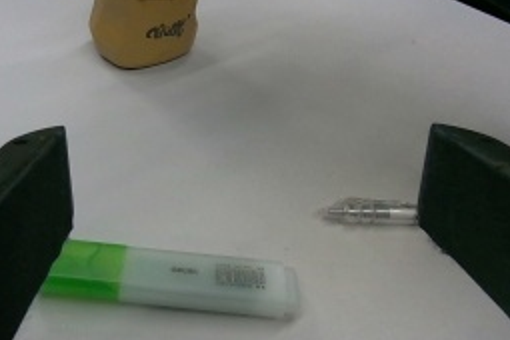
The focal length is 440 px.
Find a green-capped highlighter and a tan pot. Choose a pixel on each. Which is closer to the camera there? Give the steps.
Green-capped highlighter: pixel (175, 277), depth ≈ 19.4 cm
Tan pot: pixel (147, 13), depth ≈ 30.5 cm
Compare the depths: 19.4 < 30.5
Closer to the camera: green-capped highlighter
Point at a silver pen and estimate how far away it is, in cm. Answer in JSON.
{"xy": [371, 211], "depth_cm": 25.4}
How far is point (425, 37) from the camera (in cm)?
45.1
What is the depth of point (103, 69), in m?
0.330
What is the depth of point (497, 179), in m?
0.079
